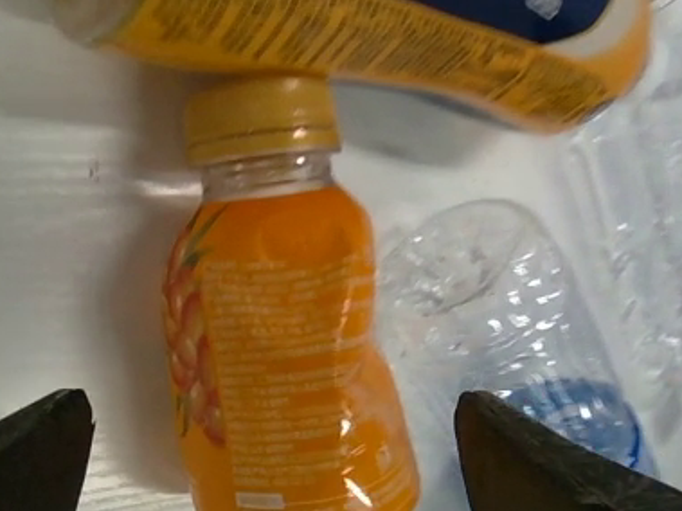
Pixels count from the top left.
**Question:** What is the distance between the point at [188, 130] and the point at [380, 285], measured point to point, in centimetres? Digits only.
**Answer:** 9.5

**Question:** How much farther than the point at [380, 285] is the point at [508, 346] from the camera, in centimetres? Digits only.
**Answer:** 4.9

**Question:** Work out how far the point at [555, 353] is from the camera's viewpoint. (Unit: centimetres) Digits only.
**Answer:** 29.5

**Question:** quick check: the point at [569, 47] or the point at [45, 198] closer to cam?
**Answer:** point at [45, 198]

**Question:** What's the camera's distance to the point at [355, 427], in centimetres? Digits only.
**Answer:** 16.1

**Question:** Estimate how far from the lens the point at [188, 130] is. (Unit: centimetres) Digits only.
**Answer:** 17.5

